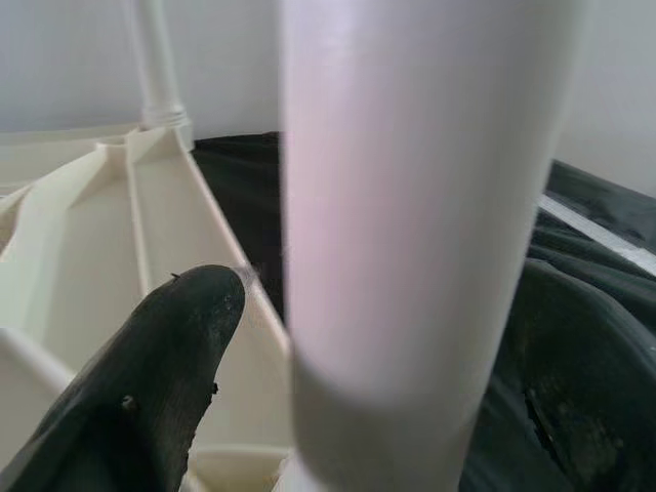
Query: From where this photo was taken, how far away is the spot at 633,325 (centimeters)? No need to be exact.
Result: 7
Query: From the camera, how far is the spot at 641,337 (centimeters)? No need to be exact.
Result: 6
Query: 10 cm — is the spot at 531,328 closer than that to the camera?
Result: Yep
Query: Checking: how far is the spot at 351,131 from my camera right now (centimeters)? No need to be exact.
Result: 6
Query: Tell me how far into the scene the spot at 341,201 sits, measured from the camera. I need it in centimeters. No need to be exact.
Result: 6
Query: Does the camera see the spot at 354,270 at a greater distance than the spot at 304,464?
Result: Nope
